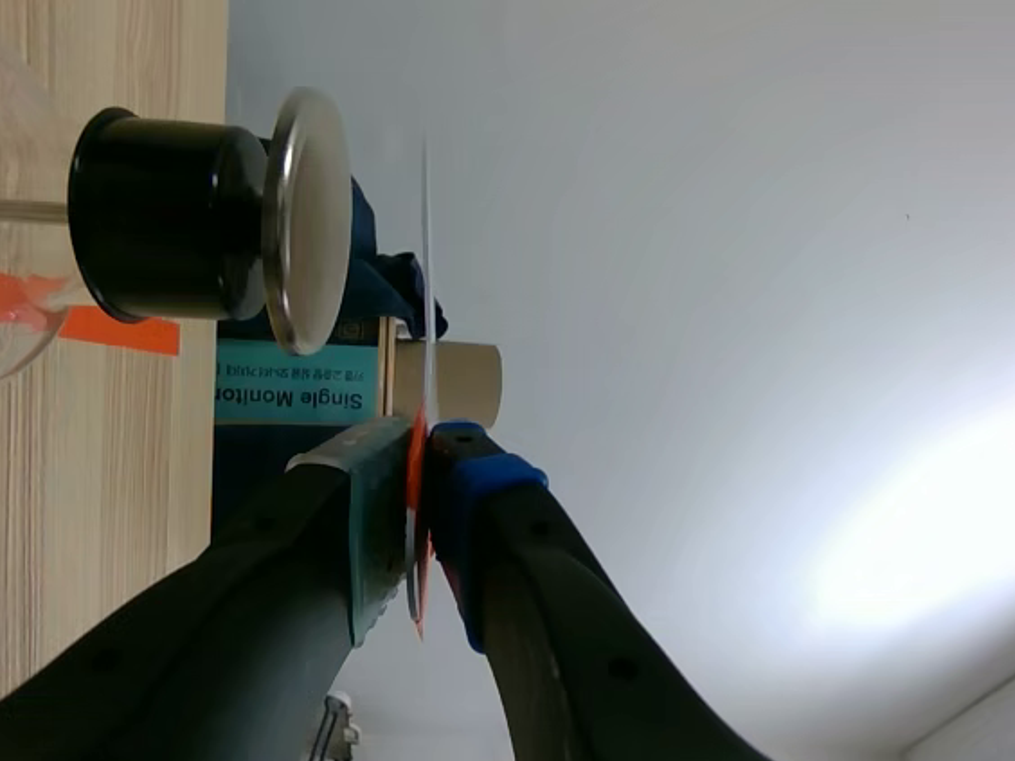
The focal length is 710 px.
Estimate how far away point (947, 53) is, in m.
0.91
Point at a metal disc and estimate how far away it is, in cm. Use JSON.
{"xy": [308, 220], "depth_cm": 12.6}
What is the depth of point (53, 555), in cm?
31.0
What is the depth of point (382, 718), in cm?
239.7
